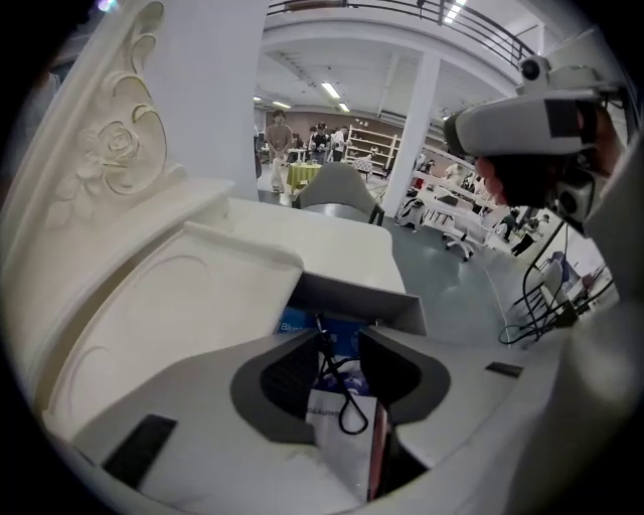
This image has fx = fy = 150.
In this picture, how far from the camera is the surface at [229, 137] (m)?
0.289 m

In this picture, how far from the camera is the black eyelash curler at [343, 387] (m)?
0.096 m

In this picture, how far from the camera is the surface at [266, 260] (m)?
0.111 m

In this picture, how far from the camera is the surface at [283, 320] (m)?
0.132 m

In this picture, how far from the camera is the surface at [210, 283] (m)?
0.090 m

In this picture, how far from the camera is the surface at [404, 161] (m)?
1.687 m

